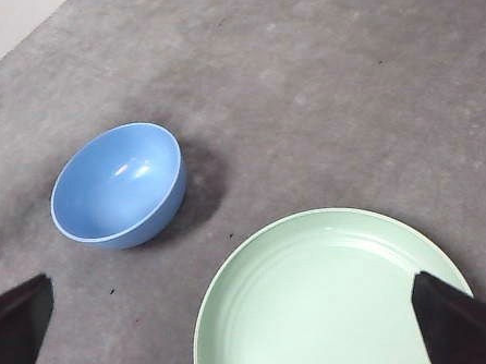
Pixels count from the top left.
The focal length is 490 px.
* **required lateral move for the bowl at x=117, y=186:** left
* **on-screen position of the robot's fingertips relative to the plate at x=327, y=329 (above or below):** above
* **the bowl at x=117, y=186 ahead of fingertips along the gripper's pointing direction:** 0.37 m
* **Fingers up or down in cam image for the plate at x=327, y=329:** down
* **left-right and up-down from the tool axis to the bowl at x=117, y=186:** left: 0.12 m / down: 0.13 m
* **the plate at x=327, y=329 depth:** 0.37 m
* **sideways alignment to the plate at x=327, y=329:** right: 0.07 m
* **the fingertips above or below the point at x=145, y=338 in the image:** above
